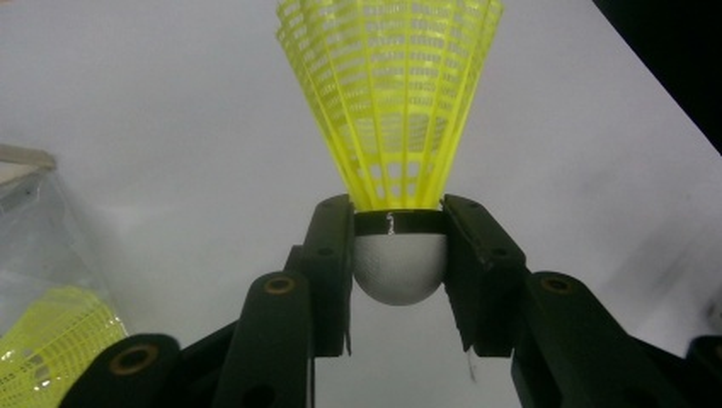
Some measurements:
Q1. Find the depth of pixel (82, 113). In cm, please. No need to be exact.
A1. around 25cm

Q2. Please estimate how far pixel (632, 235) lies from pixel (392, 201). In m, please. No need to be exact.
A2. around 0.34m

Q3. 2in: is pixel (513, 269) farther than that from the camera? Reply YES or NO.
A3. YES

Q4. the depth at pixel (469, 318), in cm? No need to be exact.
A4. around 8cm

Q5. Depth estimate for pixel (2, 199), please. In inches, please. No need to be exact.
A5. around 8in

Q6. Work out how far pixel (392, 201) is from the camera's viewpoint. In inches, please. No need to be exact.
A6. around 4in

